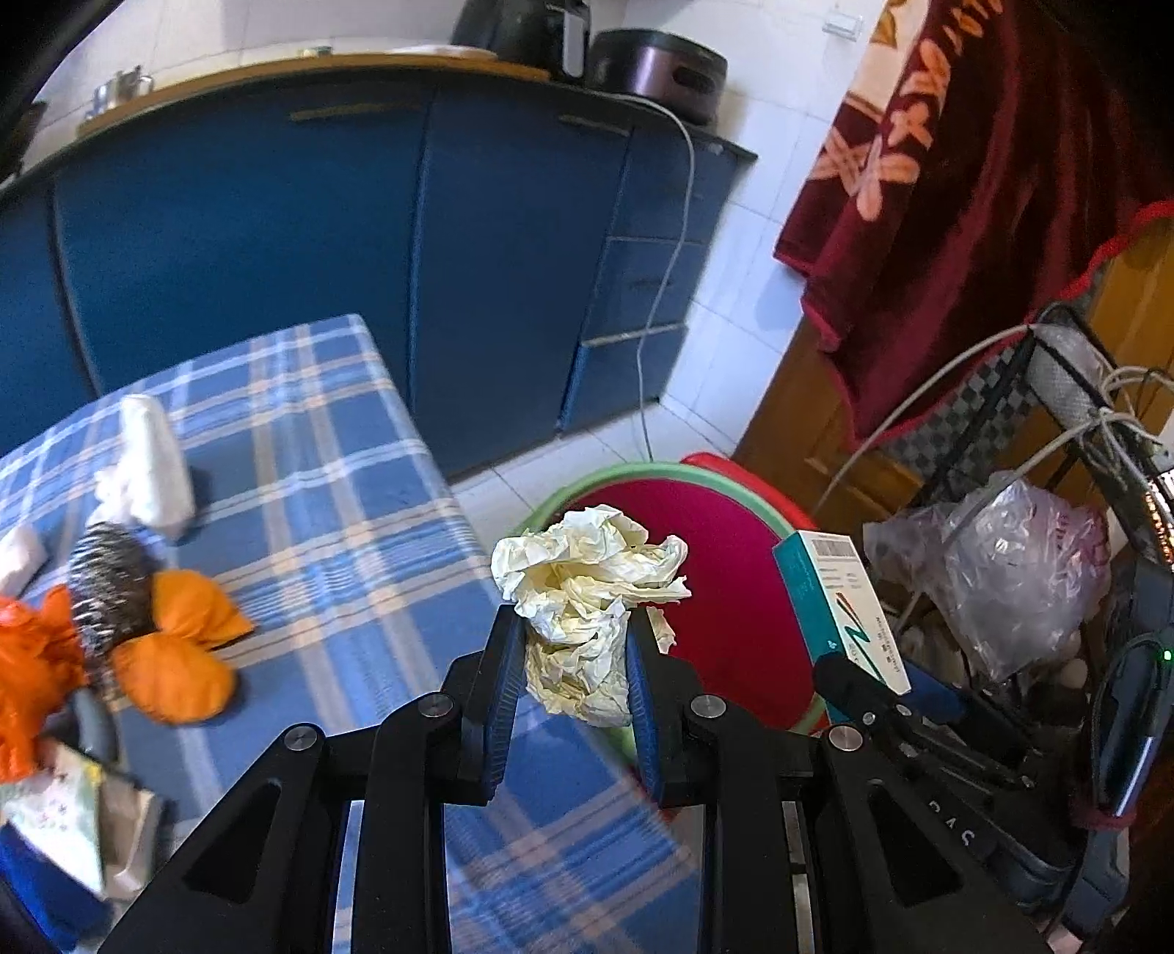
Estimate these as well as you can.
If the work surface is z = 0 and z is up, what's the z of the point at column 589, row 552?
About 3.0 inches
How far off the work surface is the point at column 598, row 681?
About 2.4 inches
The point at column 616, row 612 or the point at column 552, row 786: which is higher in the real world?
The point at column 616, row 612
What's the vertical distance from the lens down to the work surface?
About 6.7 inches
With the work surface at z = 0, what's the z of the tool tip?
About 2.1 inches
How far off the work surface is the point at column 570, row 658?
About 2.4 inches
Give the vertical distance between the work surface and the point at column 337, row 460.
About 0.0 inches
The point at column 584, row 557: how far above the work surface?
About 3.0 inches
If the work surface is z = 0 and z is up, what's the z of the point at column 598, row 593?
About 2.7 inches
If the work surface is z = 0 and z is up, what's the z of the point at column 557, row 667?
About 2.3 inches
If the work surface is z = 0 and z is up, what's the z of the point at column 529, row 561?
About 3.0 inches
